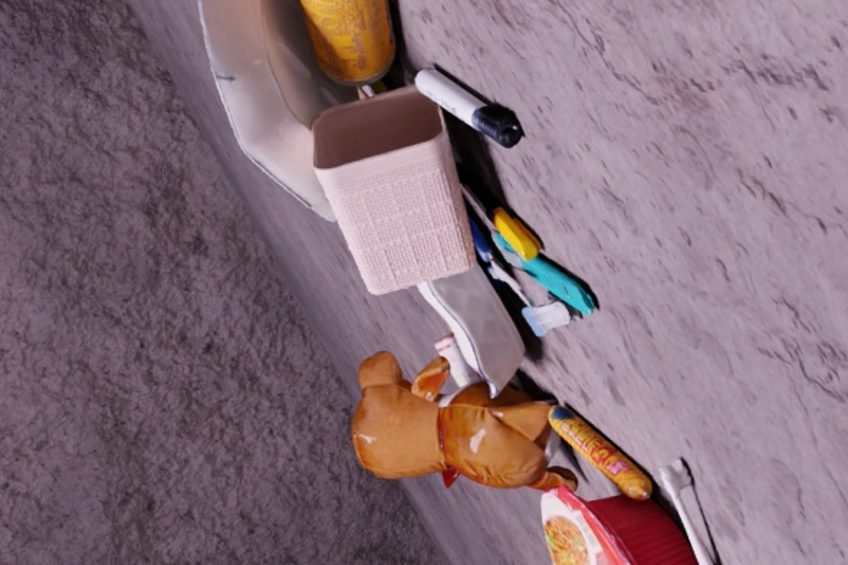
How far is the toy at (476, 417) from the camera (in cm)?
117.6
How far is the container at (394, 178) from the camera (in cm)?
90.6
